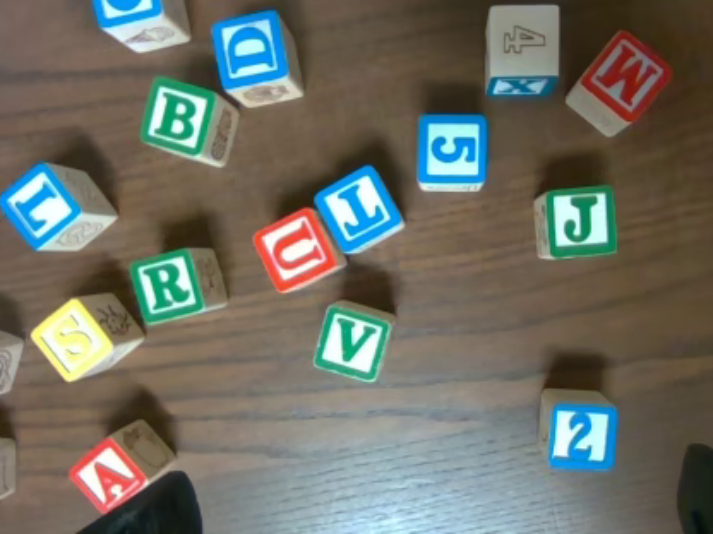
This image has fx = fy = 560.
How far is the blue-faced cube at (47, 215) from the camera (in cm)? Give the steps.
Real size ≈ 4.1 cm
Endpoints: (22, 237), (91, 180)
Size in pixels = √((91 - 22)² + (237 - 180)²) = 89 px
Depth = focal length × real size / size in pixels = 560 × 4.1 / 89 = 25.8 cm
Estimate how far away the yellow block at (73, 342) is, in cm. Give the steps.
Real size ≈ 3.0 cm
Endpoints: (52, 315), (92, 367)
Size in pixels = √((92 - 52)² + (367 - 315)²) = 66 px
Depth = focal length × real size / size in pixels = 560 × 3.0 / 66 = 25.5 cm
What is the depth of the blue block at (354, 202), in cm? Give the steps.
Real size ≈ 3.1 cm
Endpoints: (342, 180), (376, 242)
Size in pixels = √((376 - 342)² + (242 - 180)²) = 71 px
Depth = focal length × real size / size in pixels = 560 × 3.1 / 71 = 24.5 cm
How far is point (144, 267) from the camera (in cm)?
25.4
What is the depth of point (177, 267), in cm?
25.4
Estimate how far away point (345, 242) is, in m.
0.250
